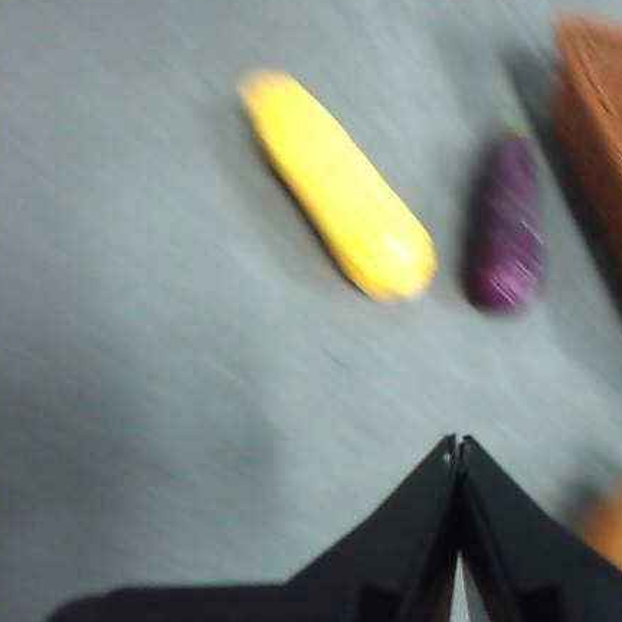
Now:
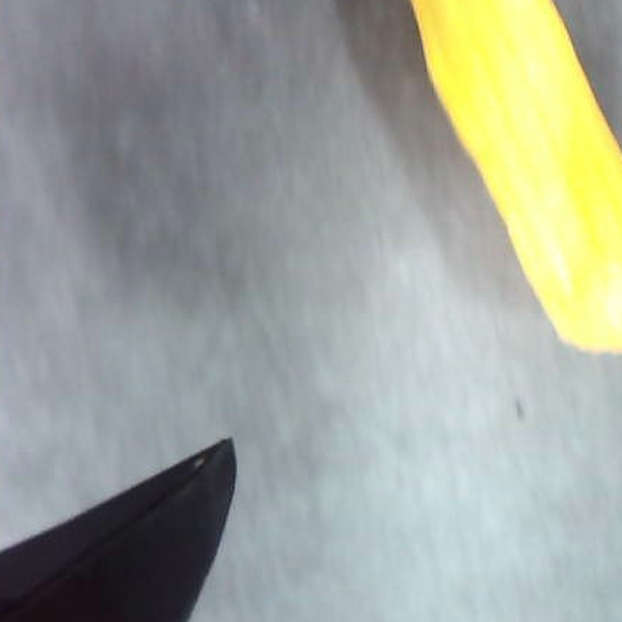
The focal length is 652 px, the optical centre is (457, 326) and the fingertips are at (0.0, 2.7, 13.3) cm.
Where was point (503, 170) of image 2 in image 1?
[317, 187]
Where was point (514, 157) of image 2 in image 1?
[324, 179]
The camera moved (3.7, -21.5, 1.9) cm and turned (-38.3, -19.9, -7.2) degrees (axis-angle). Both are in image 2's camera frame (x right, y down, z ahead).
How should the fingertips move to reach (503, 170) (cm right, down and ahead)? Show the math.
In image 1: (317, 187)
Lens distortion: small
With the camera's turn undone = (317, 187) rotated by (38.3, 19.9, 7.2) degrees = (611, -469)
Shift in y = -469 - 170 = -639 px
Pixels from centre = -469 - 326 = -795 px
Depth = (focal length * move down - pixels from centre * move ahead) / shift = (652 * (-21.5) - (-795) * 1.9) / (-639) = (-14018 - (-1510.5)) / (-639) = -12507.5 / (-639) = 19.6 cm
Right of the camera = (x - centre x) * depth / focal length = (503 - 457) * 19.6 / 652 = 1.4 cm
Down from the camera = (y - centre y) * depth / focal length = (170 - 326) * 19.6 / 652 = -4.7 cm
Offset = (right, down, depth) - fingertips = (1.4, -4.7, 19.6) - (0.0, 2.7, 13.3) = (1.4, -7.4, 6.3) cm
Would the fingertips close on that exact spot? no
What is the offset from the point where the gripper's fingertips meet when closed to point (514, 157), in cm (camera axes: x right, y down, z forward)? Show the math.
In image 1: (324, 179)
Lens distortion: small
With the camera's turn undone = (324, 179) rotated by (38.3, 19.9, 7.2) degrees = (623, -489)
Shift in y = -489 - 157 = -646 px
Pixels from centre = -489 - 326 = -815 px
Depth = (focal length * move down - pixels from centre * move ahead) / shift = (652 * (-21.5) - (-815) * 1.9) / (-646) = (-14018 - (-1548.5)) / (-646) = -12469.5 / (-646) = 19.3 cm
Right of the camera = (x - centre x) * depth / focal length = (514 - 457) * 19.3 / 652 = 1.7 cm
Down from the camera = (y - centre y) * depth / focal length = (157 - 326) * 19.3 / 652 = -5.0 cm
Offset = (right, down, depth) - fingertips = (1.7, -5.0, 19.3) - (0.0, 2.7, 13.3) = (1.7, -7.7, 6.0) cm
Would the fingertips close on that exact spot? no
